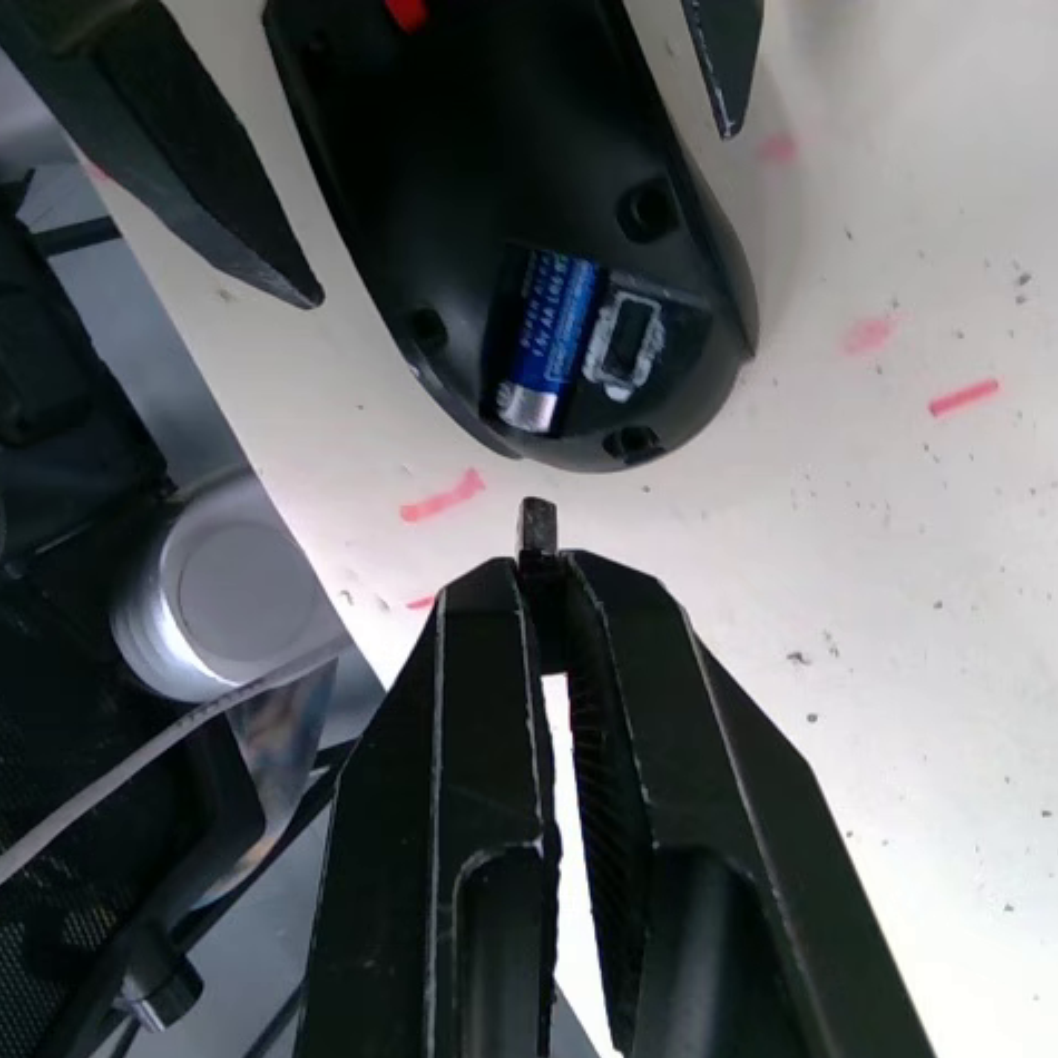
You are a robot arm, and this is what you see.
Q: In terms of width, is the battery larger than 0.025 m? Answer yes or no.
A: no
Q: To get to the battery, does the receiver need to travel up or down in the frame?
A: up
